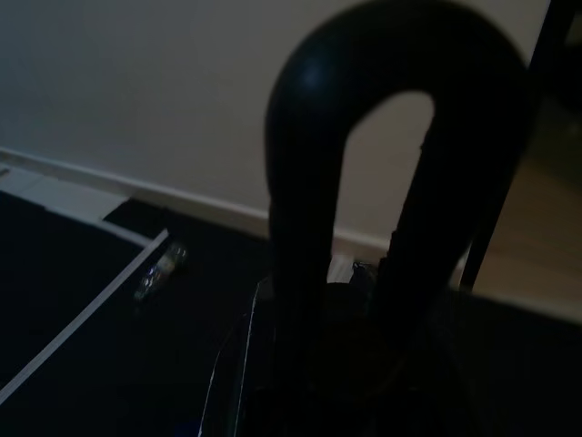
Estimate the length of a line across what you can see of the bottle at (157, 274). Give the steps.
Real size ~ 18.0 cm
Edges: (135, 300), (184, 246)
Size in the image = sqrt((184 - 135)**2 + (300 - 246)**2) = 73 px
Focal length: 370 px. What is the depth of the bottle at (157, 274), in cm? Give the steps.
Distance from the camera = focal length * real size / size in the image = 370 * 18.0 / 73 = 91.2 cm
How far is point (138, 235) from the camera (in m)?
1.110
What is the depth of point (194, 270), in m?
0.987
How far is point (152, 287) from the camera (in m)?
0.945
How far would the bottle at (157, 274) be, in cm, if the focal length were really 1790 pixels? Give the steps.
Distance from the camera = focal length * real size / size in the image = 1790 * 18.0 / 73 = 441.4 cm
